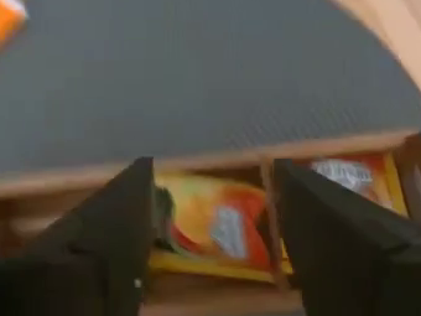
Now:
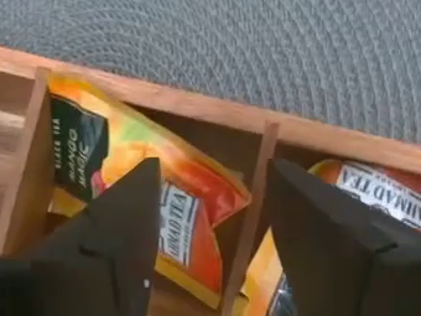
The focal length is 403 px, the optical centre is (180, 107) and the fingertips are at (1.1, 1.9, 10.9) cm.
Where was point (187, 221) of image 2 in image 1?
[239, 227]
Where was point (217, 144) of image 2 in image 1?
[240, 176]
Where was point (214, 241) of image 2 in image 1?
[259, 237]
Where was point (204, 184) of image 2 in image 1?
[241, 202]
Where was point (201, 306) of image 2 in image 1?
[266, 282]
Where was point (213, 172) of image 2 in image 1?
[245, 193]
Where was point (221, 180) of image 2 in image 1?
[248, 196]
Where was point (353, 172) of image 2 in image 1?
[319, 164]
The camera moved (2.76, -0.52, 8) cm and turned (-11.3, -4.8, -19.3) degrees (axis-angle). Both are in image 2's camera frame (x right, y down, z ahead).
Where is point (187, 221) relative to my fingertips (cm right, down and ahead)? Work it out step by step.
Match in image 1: (239, 227)
Lens distortion: small
Without the rotation = (239, 227) rotated by (11.3, 4.8, 19.3) degrees = (241, 164)
Parallax in y = 164 - 221 = -57 px
Pixels from centre = 164 - 107 = 57 px
Depth = (focal length * move down - pixels from centre * move ahead) / parallax = (403 * (-0.52) - 57 * 8) / (-57) = (-209.56 - 456) / (-57) = -665.56 / (-57) = 11.7 cm
Right of the camera = (x - centre x) * depth / focal length = (187 - 180) * 11.7 / 403 = 0.2 cm
Down from the camera = (y - centre y) * depth / focal length = (221 - 107) * 11.7 / 403 = 3.3 cm
From the fingertips = (right, down, depth) - fingertips = (0.2, 3.3, 11.7) - (1.1, 1.9, 10.9) = (-0.9, 1.4, 0.8) cm
Between the fingers? maybe
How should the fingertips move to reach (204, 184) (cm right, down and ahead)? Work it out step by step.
Match in image 1: (241, 202)
Lens distortion: small
Without the rotation = (241, 202) rotated by (11.3, 4.8, 19.3) degrees = (252, 143)
Parallax in x = 252 - 204 = 48 px
Pixels from centre = 252 - 180 = 72 px
Depth = (focal length * move right - pixels from centre * move ahead) / parallax = (403 * 2.76 - 72 * 8) / 48 = (1112.28 - 576) / 48 = 536.28 / 48 = 11.2 cm
Right of the camera = (x - centre x) * depth / focal length = (204 - 180) * 11.2 / 403 = 0.7 cm
Down from the camera = (y - centre y) * depth / focal length = (184 - 107) * 11.2 / 403 = 2.1 cm
From the fingertips = (right, down, depth) - fingertips = (0.7, 2.1, 11.2) - (1.1, 1.9, 10.9) = (-0.4, 0.2, 0.3) cm
Between the fingers? yes
